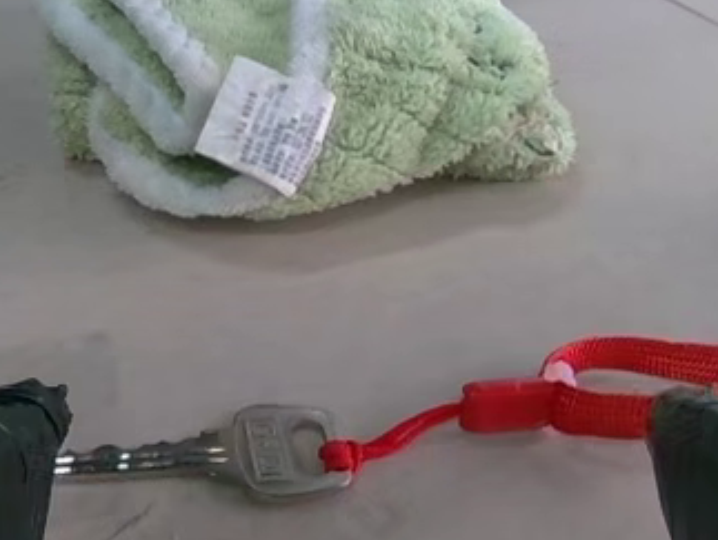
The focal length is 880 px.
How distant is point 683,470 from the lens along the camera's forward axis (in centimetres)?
9.6

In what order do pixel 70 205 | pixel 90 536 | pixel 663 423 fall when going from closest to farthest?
pixel 663 423, pixel 90 536, pixel 70 205

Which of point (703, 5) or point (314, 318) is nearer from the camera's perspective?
point (314, 318)

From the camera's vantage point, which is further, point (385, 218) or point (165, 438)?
point (385, 218)

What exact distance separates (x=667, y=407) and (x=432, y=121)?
14.5 cm

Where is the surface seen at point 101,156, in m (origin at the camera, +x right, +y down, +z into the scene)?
(-0.069, -0.030, 0.232)

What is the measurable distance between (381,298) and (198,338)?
0.146 ft

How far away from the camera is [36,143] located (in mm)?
241

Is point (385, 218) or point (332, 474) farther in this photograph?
point (385, 218)

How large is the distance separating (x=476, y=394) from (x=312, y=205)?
7.9 centimetres

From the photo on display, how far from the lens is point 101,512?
0.144 m

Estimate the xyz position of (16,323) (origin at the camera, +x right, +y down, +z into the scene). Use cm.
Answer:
(-7.2, 1.1, 18.0)

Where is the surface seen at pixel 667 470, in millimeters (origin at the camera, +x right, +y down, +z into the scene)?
(35, 23, 101)

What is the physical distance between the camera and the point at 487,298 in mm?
209

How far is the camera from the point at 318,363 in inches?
7.17

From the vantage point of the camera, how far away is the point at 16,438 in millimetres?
84

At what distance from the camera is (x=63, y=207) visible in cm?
21.7

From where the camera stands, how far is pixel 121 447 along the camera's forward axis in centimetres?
15.6

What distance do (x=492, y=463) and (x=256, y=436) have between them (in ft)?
0.146

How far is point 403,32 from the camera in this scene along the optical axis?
23.0 cm

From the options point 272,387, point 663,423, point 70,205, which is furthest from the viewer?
point 70,205

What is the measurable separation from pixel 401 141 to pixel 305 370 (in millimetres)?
79

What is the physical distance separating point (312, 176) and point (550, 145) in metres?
0.072
